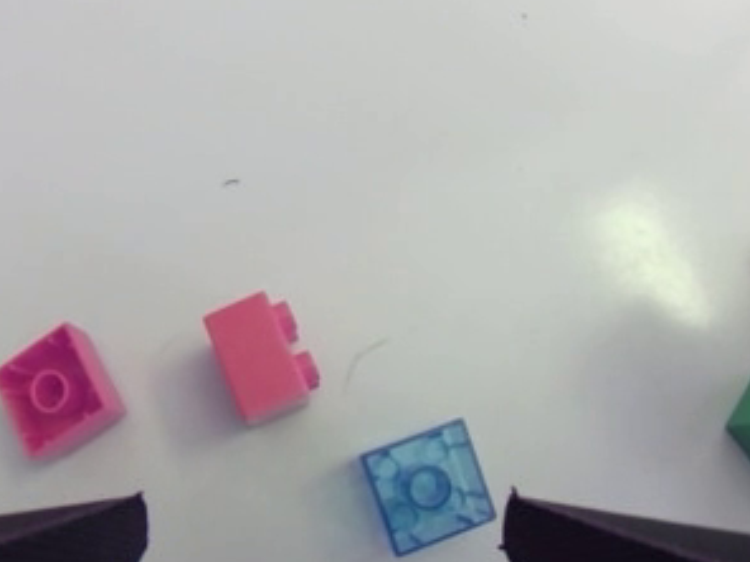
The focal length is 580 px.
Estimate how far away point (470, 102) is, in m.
0.203
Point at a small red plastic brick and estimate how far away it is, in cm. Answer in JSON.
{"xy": [57, 391], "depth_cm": 16.8}
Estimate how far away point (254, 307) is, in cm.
15.7
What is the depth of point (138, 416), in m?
0.182
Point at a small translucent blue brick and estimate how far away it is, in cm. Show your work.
Pixel: (424, 469)
Opposite edges: (379, 505), (480, 469)
Span in the image = sqrt((480 - 379)^2 + (505 - 469)^2) = 107 px
Real span: about 3.1 cm
Distance from the camera = focal length * real span / span in the image = 580 * 3.1 / 107 = 16.8 cm
